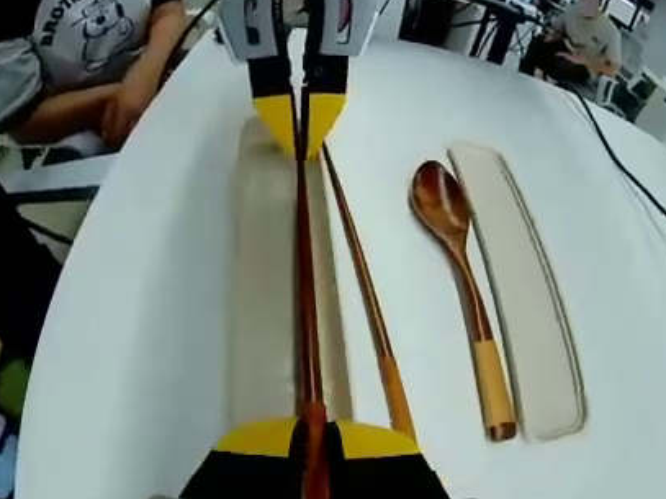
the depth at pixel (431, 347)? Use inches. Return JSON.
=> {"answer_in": 6.7}
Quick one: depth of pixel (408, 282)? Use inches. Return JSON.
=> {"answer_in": 7.6}
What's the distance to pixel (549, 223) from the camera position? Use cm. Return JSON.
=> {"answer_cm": 24.3}
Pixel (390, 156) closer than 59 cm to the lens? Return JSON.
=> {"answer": true}
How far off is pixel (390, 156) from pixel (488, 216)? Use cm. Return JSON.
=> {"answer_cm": 8.7}
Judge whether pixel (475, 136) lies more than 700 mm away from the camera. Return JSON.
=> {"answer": false}
